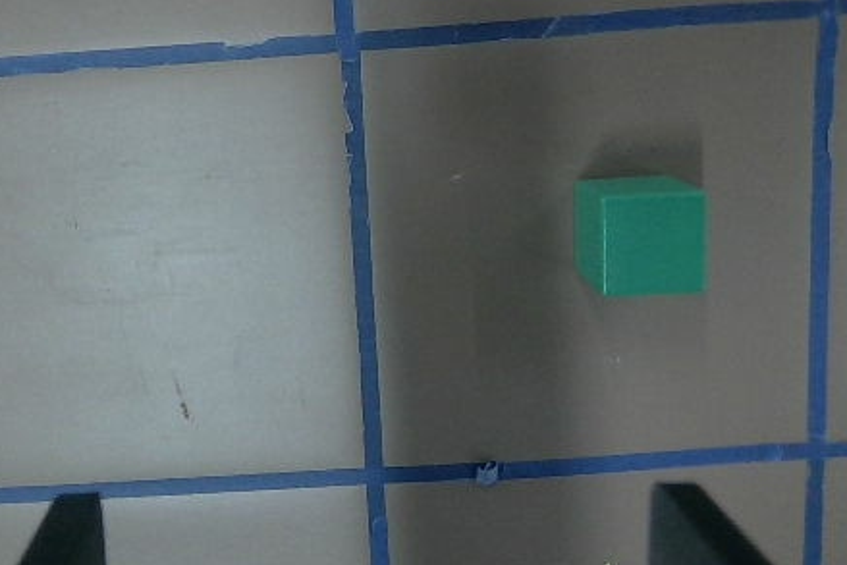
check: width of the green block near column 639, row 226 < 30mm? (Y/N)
N.

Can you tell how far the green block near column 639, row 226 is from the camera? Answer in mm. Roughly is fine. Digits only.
423

